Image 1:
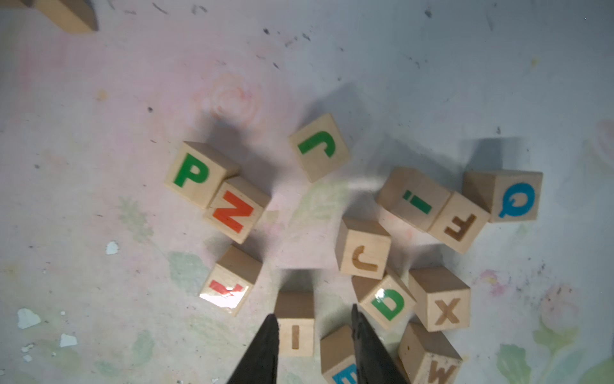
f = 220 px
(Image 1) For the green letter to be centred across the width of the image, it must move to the right.
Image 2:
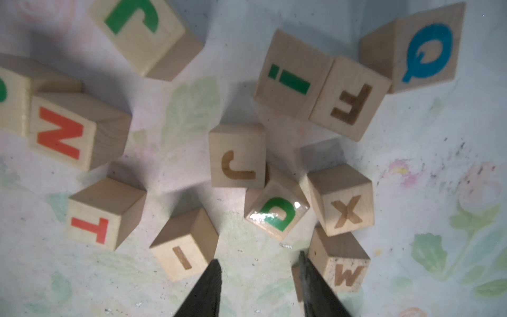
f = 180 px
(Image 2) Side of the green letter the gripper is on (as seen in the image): right
